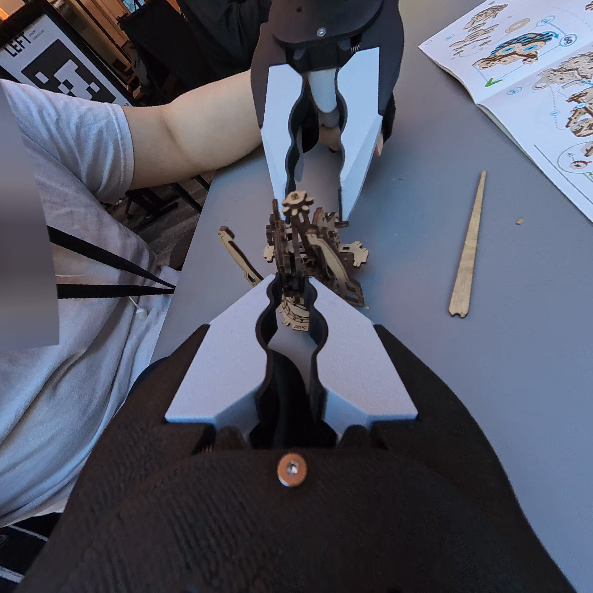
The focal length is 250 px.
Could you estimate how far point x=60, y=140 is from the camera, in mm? 290 mm
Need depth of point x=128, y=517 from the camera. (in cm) 4.4 cm
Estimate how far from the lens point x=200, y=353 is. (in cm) 8.3 cm
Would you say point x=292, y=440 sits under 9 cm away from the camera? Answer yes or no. no
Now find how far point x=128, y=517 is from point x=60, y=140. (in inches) 16.2 in
